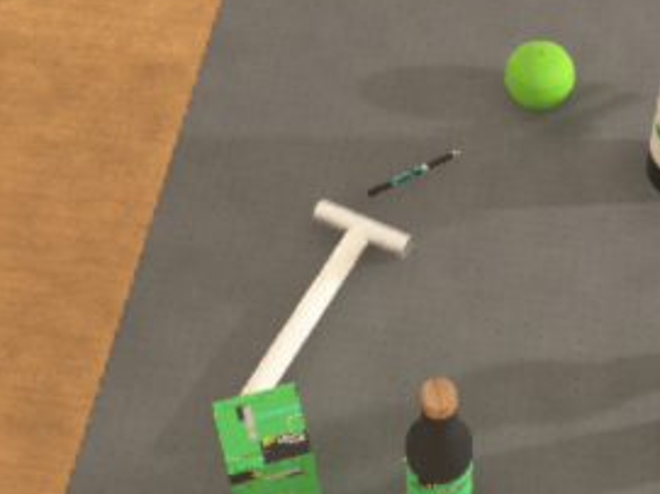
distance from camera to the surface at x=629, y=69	162 cm
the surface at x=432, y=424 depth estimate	116 cm
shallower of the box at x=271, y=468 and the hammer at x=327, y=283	the box
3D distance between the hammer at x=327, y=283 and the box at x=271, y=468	32 cm
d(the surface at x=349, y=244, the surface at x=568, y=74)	33 cm
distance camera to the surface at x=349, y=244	148 cm
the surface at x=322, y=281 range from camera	145 cm
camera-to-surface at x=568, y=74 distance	155 cm
